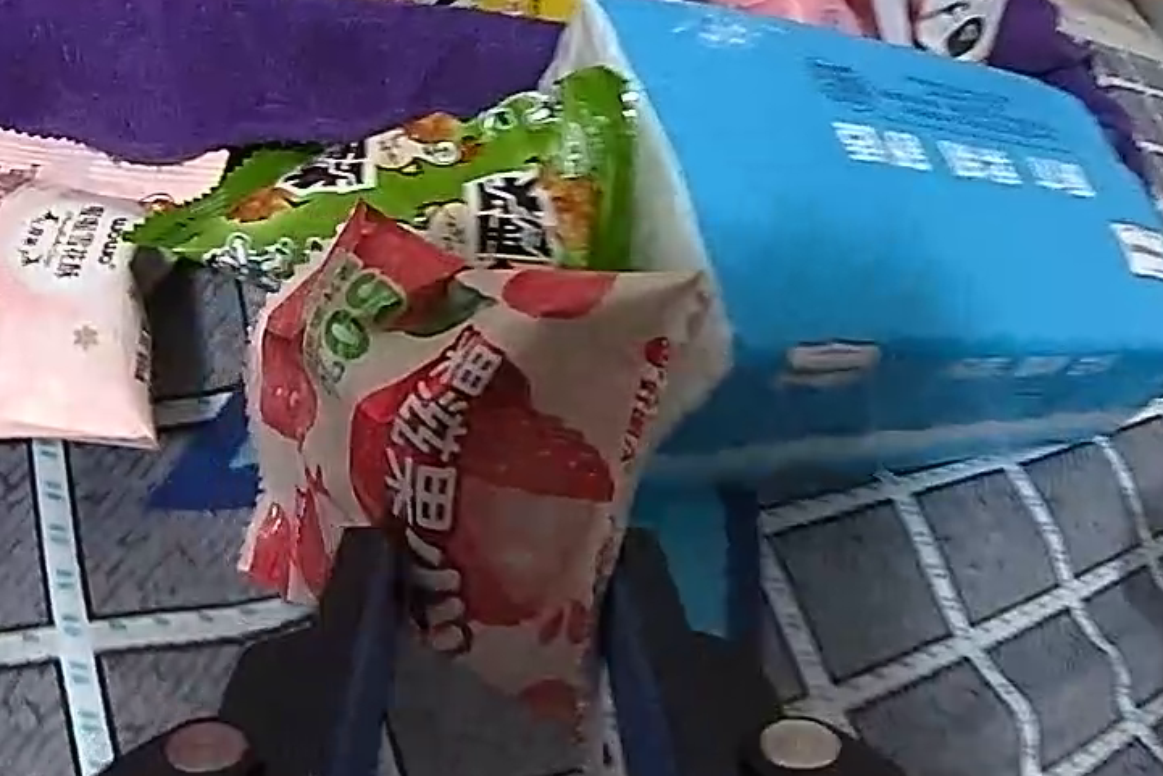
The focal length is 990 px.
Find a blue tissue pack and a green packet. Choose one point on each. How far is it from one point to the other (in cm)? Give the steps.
Blue tissue pack: pixel (937, 267), depth: about 16.3 cm
Green packet: pixel (526, 179), depth: about 15.8 cm
Difference in the image plane: about 7.4 cm
Depth difference = 16.3 - 15.8 = 0.5 cm
Straight-line distance = sqrt(difference in the image plane^2 + depth difference^2) = sqrt(7.4^2 + 0.5^2) = 7.4 cm
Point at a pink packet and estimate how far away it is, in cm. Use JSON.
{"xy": [25, 339], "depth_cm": 14.3}
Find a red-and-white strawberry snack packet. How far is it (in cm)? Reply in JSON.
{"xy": [428, 397], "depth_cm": 10.8}
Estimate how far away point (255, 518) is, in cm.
15.3
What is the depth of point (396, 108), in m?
0.194
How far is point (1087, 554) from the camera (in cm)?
21.1
